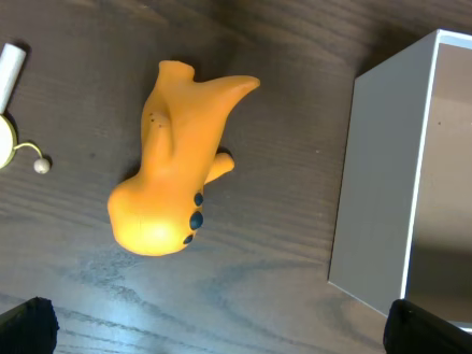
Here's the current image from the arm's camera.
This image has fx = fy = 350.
Horizontally, the eye at (197, 218) is offset from the gripper to the left.
The depth of the orange animal toy at (156, 199) is 23.3 cm.
The fingertips would come level with the eye at (197, 218) after a forward move of 13.9 cm.
